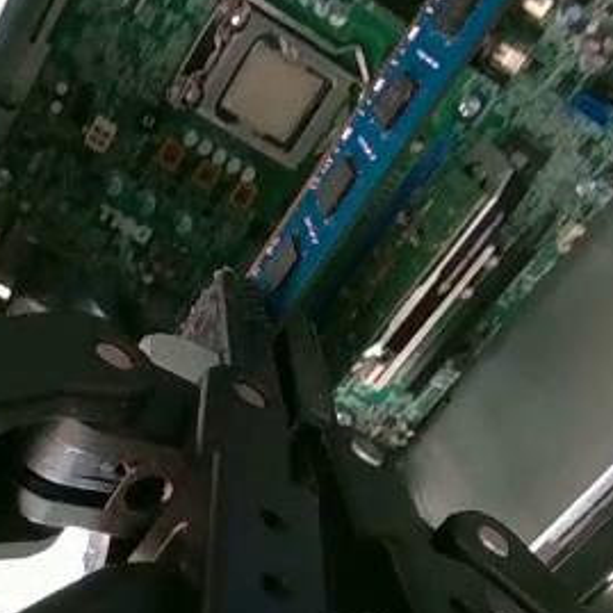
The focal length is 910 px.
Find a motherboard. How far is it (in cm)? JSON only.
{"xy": [215, 55], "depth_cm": 36.9}
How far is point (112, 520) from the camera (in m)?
0.115
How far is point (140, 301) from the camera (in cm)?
42.5
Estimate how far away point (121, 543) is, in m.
0.117
